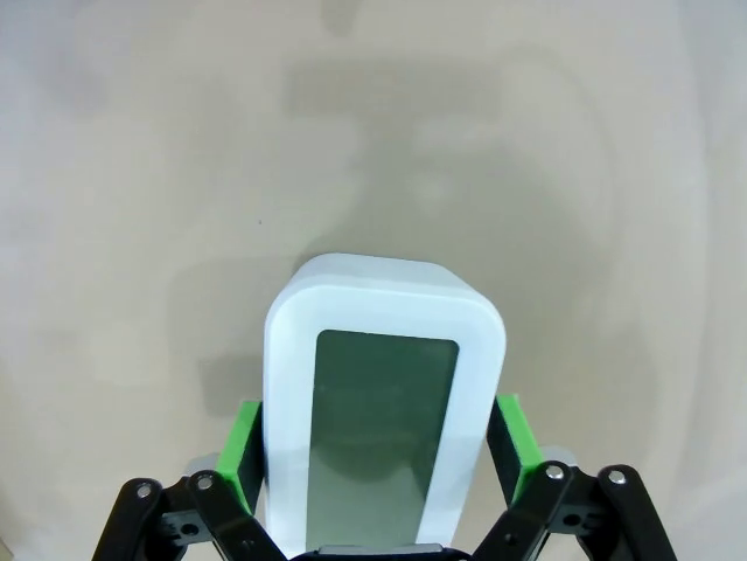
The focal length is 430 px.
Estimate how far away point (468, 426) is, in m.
0.112
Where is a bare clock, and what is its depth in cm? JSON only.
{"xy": [385, 397], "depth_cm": 10.9}
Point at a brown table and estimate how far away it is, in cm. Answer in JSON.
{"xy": [141, 175], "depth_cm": 14.5}
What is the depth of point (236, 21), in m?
0.131
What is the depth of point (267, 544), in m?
0.077
